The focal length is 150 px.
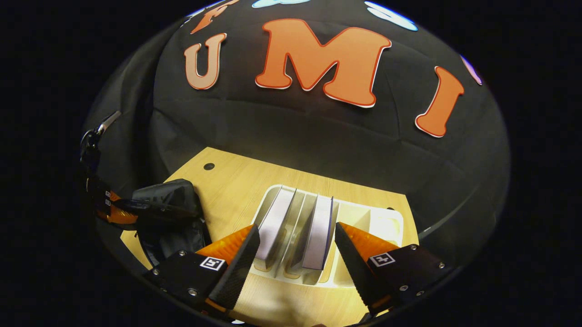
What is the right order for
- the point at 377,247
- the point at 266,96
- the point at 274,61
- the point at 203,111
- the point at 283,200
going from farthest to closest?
the point at 203,111, the point at 266,96, the point at 274,61, the point at 283,200, the point at 377,247

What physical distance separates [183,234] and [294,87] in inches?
23.53

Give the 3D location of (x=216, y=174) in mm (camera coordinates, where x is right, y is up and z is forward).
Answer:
(-330, -36, 577)

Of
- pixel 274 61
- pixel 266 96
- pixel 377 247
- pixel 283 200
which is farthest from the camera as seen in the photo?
pixel 266 96

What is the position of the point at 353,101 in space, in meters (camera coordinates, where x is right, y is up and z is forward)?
(0.178, 0.217, 0.361)

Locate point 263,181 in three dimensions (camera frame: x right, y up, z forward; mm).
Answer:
(-112, -66, 572)

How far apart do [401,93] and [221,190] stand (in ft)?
2.37

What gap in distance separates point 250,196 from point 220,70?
555mm

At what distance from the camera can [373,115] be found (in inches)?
14.64

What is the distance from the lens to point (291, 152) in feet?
1.94

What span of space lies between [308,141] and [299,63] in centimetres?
30.7

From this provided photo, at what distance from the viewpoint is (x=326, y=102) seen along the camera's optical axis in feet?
1.29

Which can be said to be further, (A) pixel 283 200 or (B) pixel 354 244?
(A) pixel 283 200

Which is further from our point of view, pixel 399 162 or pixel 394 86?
pixel 399 162

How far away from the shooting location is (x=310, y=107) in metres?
0.42

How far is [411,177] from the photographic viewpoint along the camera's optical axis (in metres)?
0.48

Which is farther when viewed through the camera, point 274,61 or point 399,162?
point 399,162

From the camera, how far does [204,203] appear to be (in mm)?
451

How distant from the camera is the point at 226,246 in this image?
96 mm

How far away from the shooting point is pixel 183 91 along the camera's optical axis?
469mm

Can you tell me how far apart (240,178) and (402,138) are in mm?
638

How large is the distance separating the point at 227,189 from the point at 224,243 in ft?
1.52

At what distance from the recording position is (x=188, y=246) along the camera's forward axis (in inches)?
10.53
